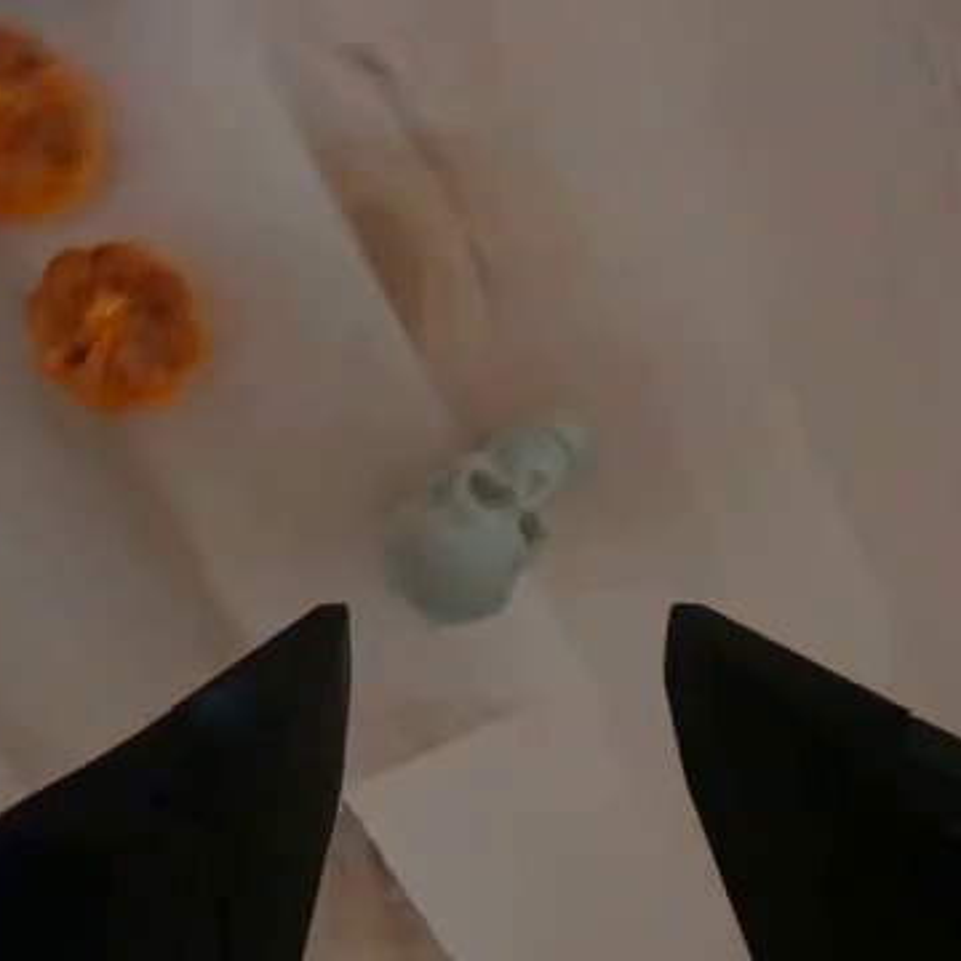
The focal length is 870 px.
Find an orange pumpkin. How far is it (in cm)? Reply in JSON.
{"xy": [116, 318], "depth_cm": 11.5}
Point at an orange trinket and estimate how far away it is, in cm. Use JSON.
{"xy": [9, 148], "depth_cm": 10.9}
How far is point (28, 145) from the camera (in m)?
0.110
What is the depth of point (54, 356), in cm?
11.6
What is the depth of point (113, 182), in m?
0.116
